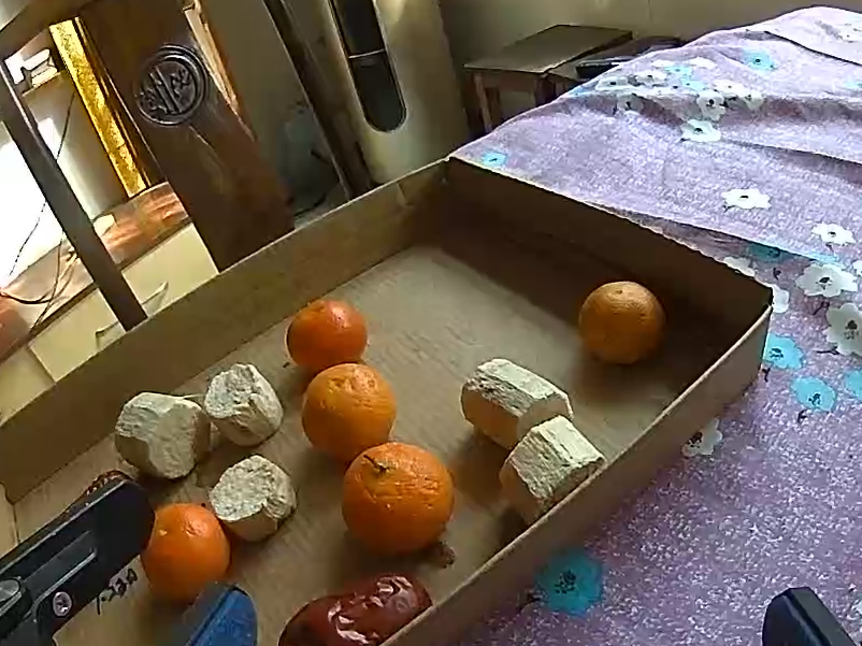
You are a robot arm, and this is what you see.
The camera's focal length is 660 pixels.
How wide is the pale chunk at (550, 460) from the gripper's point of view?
Approximately 3.1cm
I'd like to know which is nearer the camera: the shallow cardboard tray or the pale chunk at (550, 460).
The pale chunk
